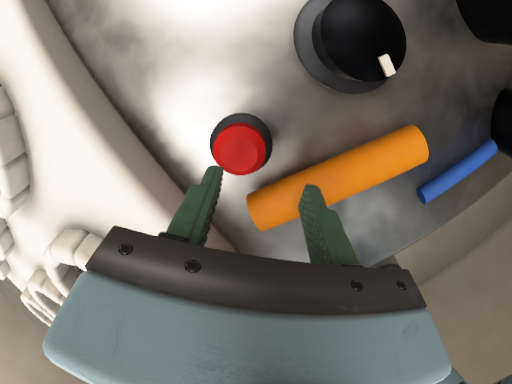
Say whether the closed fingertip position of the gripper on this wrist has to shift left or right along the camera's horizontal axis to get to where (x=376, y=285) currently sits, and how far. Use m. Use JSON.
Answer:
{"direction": "right", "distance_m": 0.036}

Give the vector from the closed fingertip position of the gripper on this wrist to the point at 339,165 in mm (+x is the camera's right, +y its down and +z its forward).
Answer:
(60, -18, 12)

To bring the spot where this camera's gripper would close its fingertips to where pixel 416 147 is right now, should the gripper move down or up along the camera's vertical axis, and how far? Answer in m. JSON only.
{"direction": "up", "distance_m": 0.033}

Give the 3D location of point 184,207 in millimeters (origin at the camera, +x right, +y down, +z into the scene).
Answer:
(-33, 7, 99)

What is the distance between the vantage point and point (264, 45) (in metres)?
0.143

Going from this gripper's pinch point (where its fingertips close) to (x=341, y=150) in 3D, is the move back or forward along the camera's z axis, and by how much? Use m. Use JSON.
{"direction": "forward", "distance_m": 0.032}

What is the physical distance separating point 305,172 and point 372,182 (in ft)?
0.182

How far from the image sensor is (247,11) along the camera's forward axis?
0.424 feet

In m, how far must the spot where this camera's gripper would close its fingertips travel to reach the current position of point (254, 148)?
0.029

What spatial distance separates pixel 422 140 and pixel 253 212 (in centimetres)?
15.4

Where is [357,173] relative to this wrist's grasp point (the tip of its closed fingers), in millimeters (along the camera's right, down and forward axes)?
(73, -11, 6)

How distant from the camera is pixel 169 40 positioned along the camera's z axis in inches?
5.49

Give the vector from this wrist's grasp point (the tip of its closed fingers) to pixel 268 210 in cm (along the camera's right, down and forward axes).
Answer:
(0.5, 1.8, 2.5)

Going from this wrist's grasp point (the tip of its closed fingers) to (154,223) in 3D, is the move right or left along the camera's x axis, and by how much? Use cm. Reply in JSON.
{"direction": "left", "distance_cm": 8.4}

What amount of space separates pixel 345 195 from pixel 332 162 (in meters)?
0.028

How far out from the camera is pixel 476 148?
0.546ft

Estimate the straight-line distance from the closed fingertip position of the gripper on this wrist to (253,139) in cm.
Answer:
3.5

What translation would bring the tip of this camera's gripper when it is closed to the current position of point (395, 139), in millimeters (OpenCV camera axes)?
(108, -39, -1)

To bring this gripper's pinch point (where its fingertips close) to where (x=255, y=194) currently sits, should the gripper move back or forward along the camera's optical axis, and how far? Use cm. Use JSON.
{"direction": "forward", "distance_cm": 3.4}

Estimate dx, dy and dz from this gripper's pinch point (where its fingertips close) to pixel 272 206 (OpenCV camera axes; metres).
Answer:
(0.009, 0.015, 0.024)
